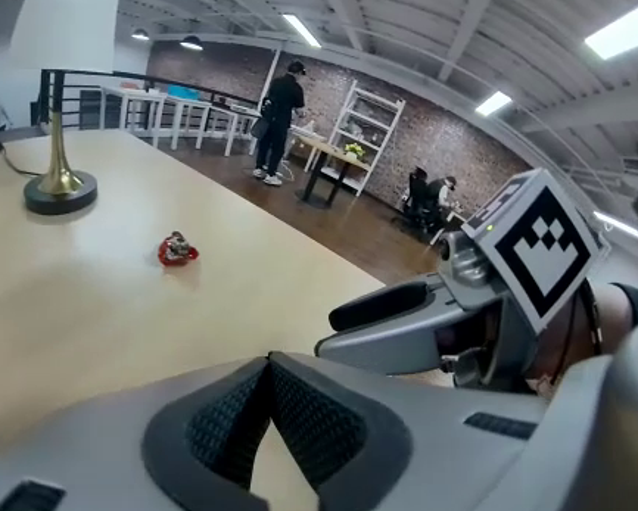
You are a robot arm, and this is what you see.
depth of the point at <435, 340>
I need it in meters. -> 0.13 m.
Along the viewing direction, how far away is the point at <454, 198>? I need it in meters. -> 4.31 m.
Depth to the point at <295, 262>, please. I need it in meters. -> 0.38 m.
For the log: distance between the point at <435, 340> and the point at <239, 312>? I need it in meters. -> 0.20 m.
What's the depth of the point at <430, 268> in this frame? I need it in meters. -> 3.00 m.
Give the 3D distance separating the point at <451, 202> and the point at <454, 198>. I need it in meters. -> 0.23 m.
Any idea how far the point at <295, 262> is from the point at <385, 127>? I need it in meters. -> 4.48 m.
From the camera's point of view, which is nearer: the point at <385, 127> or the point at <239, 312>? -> The point at <239, 312>.
